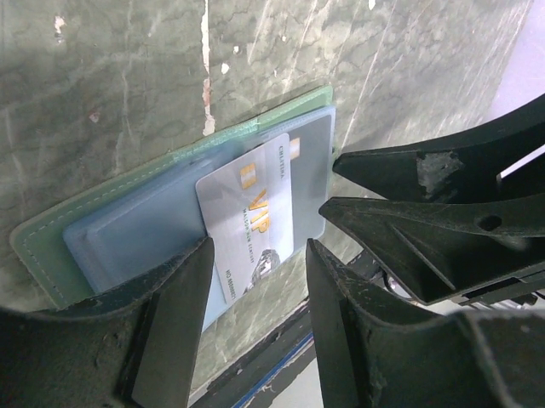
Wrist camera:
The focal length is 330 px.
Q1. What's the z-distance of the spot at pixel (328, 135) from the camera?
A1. around 7.4 in

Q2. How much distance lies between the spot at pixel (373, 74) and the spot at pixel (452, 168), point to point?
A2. around 3.3 in

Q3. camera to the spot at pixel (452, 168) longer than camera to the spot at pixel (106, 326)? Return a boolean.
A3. true

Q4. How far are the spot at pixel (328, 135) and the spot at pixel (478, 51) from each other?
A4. around 12.4 in

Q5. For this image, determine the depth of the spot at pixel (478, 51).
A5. around 15.0 in

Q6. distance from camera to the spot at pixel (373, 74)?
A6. around 8.7 in

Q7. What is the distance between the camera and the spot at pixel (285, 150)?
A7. around 6.6 in

